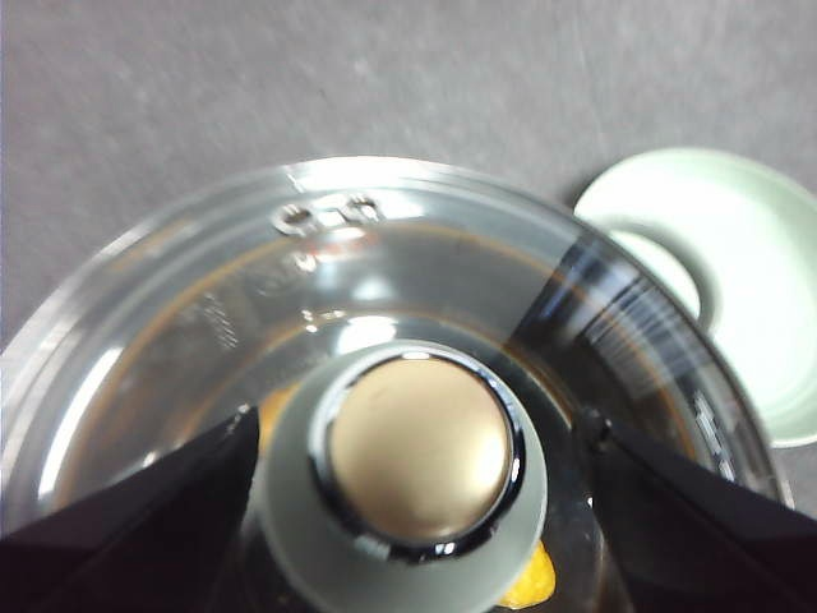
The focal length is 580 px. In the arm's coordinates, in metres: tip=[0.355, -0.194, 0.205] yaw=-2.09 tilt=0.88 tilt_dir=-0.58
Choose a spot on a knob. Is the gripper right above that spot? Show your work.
Knob: at (415, 452)
Spot straight below the gripper: (417, 424)
Gap right in the image ≈ -0.001 m
Gap up in the image ≈ -0.009 m
Image right, in the arm's axes = (cos(yaw), sin(yaw)) = (cos(-2.09), sin(-2.09)) = (-0.496, -0.868)
Image up, in the arm's axes = (-sin(yaw), cos(yaw)) = (0.868, -0.496)
Move = gap right * image right + gap up * image up = -0.001 * (-0.496, -0.868) + (-0.009) * (0.868, -0.496) = (-0.007, 0.005) m
Goal = tip + move = (0.355, -0.194) + (-0.007, 0.005) = (0.348, -0.189) m
Length of the move = sqrt((-0.007)^2 + 0.005^2) = 0.009 m
Lined up (within 0.02 m)? 0.009 < 0.02, so yes
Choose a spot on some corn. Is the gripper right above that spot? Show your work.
Corn: at (535, 589)
Spot straight below the gripper: (417, 424)
Gap right in the image ≈ 0.051 m
Gap up in the image ≈ -0.026 m
Image right, in the arm's axes = (cos(yaw), sin(yaw)) = (cos(-2.09), sin(-2.09)) = (-0.496, -0.868)
Image up, in the arm's axes = (-sin(yaw), cos(yaw)) = (0.868, -0.496)
Move = gap right * image right + gap up * image up = 0.051 * (-0.496, -0.868) + (-0.026) * (0.868, -0.496) = (-0.048, -0.031) m
Goal = tip + move = (0.355, -0.194) + (-0.048, -0.031) = (0.307, -0.225) m
Length of the move = sqrt((-0.048)^2 + (-0.031)^2) = 0.057 m
Lined up (within 0.02 m)? 0.057 >= 0.02, so no
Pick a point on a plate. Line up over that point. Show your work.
Plate: at (728, 282)
Spot straight below the gripper: (417, 424)
Gap right in the image ≈ 0.213 m
Gap up in the image ≈ 0.157 m
Image right, in the arm's axes = (cos(yaw), sin(yaw)) = (cos(-2.09), sin(-2.09)) = (-0.496, -0.868)
Image up, in the arm's axes = (-sin(yaw), cos(yaw)) = (0.868, -0.496)
Move = gap right * image right + gap up * image up = 0.213 * (-0.496, -0.868) + 0.157 * (0.868, -0.496) = (0.031, -0.263) m
Goal = tip + move = (0.355, -0.194) + (0.031, -0.263) = (0.386, -0.457) m
Length of the move = sqrt(0.031^2 + (-0.263)^2) = 0.265 m
Already lined up (within 0.02 m)? 0.265 >= 0.02, so no
